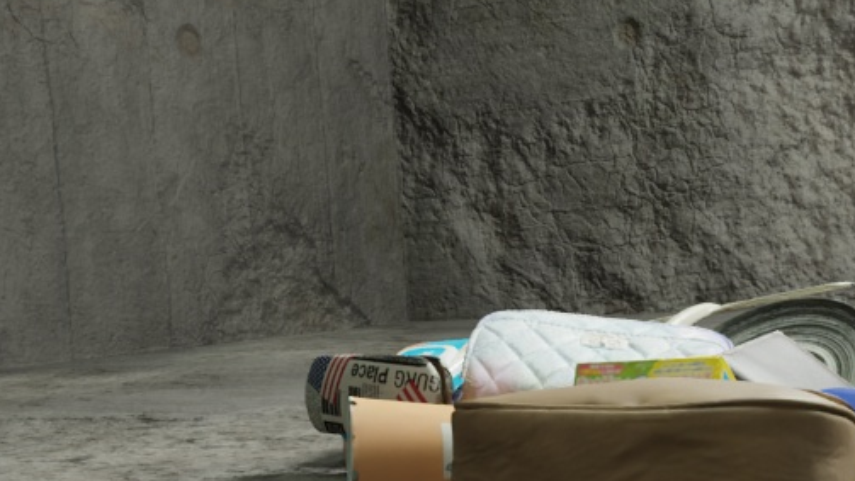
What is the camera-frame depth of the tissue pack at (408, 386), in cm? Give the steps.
Edge pixels: (326, 399), (462, 380)
True size parallel to the image plane ~ 11.3 cm
Size in the image = sqrt((462 - 326)**2 + (399 - 380)**2) = 137 px
Focal length ~ 1560 px
Depth = focal length * true size / size in the image = 1560 * 11.3 / 137 = 128.7 cm
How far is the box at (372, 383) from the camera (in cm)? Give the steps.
Edge pixels: (304, 394), (454, 394)
True size parallel to the image plane ~ 11.2 cm
Size in the image = 454 - 304 = 150 px
Depth = focal length * true size / size in the image = 1560 * 11.2 / 150 = 116.5 cm
